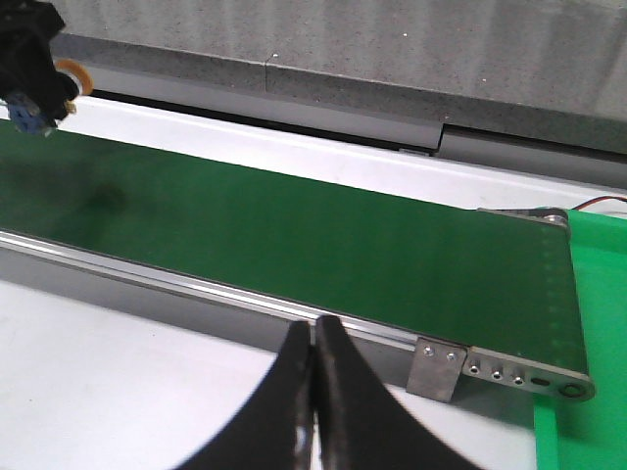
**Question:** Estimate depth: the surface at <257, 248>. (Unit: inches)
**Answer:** 15.6 inches

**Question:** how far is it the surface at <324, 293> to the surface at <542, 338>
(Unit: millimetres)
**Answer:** 155 millimetres

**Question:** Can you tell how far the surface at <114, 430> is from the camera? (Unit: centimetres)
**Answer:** 35.2 centimetres

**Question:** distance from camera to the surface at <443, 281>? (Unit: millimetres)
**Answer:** 375 millimetres

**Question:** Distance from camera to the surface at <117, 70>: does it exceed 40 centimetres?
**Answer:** Yep

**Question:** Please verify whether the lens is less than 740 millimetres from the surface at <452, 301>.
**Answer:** Yep

